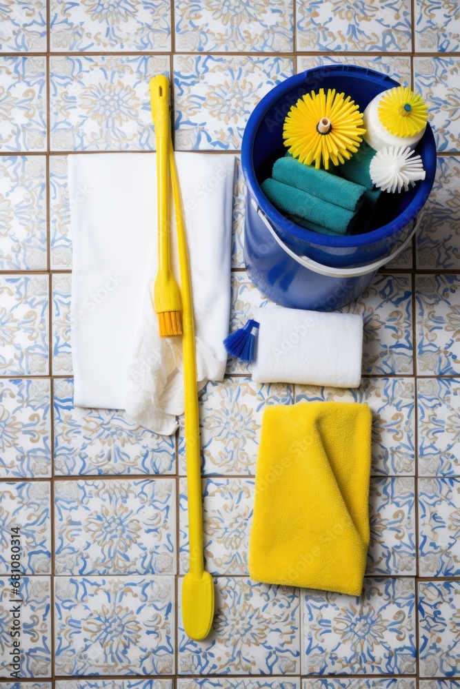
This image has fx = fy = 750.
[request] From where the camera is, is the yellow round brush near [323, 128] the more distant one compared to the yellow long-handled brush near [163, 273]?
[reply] no
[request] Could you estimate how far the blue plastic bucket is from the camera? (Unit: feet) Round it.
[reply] 4 feet
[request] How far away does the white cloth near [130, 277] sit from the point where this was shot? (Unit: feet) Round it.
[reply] 5 feet
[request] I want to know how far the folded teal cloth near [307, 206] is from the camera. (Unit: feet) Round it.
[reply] 4 feet
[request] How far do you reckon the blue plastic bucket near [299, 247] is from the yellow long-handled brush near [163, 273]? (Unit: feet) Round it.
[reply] 1 foot
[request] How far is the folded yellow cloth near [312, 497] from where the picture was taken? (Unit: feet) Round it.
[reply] 4 feet
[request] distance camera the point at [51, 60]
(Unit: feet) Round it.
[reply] 5 feet
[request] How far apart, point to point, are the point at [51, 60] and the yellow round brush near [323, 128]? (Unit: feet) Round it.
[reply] 2 feet
